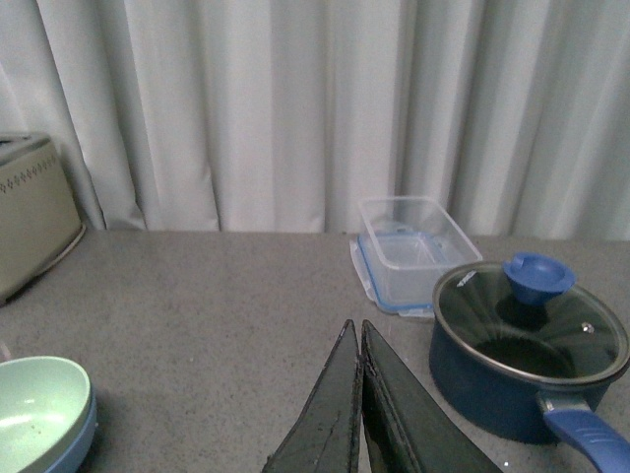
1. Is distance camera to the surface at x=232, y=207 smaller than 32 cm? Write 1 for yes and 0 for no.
0
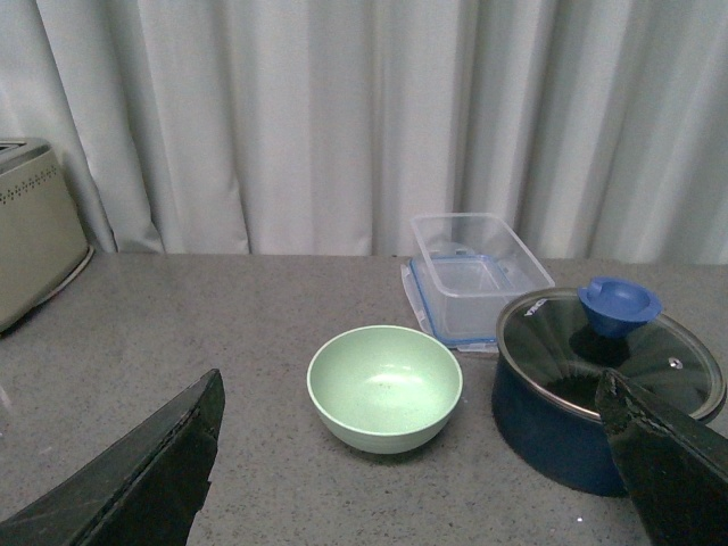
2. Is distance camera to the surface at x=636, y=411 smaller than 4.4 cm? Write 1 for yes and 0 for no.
0
